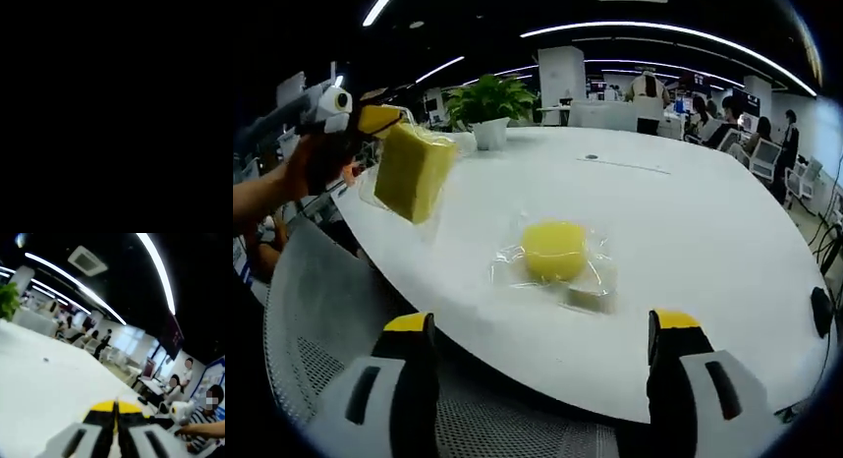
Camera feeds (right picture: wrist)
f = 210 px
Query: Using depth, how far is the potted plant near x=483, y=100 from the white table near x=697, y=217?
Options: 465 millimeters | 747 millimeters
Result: 747 millimeters
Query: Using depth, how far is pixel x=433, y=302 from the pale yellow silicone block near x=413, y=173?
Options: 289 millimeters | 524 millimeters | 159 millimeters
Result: 159 millimeters
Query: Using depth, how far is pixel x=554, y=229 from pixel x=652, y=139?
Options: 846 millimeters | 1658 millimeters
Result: 846 millimeters
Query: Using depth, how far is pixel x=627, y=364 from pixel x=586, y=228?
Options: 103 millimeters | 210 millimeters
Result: 210 millimeters
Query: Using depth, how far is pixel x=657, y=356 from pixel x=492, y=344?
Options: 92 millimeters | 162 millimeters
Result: 162 millimeters
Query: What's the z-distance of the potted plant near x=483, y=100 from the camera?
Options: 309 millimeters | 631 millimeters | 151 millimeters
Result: 631 millimeters
